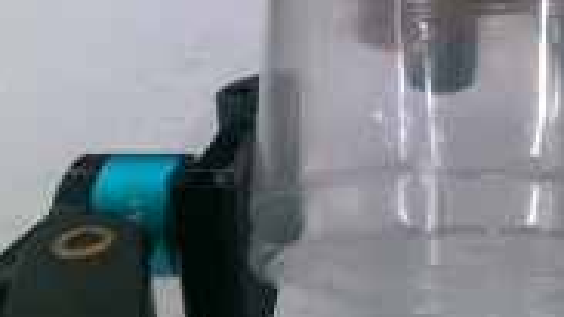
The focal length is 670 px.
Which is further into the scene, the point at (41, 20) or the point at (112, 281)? The point at (41, 20).
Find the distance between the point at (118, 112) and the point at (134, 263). 0.294 m.
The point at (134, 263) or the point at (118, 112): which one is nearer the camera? The point at (134, 263).
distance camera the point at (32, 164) 0.319 m.
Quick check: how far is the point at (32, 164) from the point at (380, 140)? 0.272 m.
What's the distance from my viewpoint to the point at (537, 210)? 0.068 m.
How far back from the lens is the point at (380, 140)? 0.074 m.
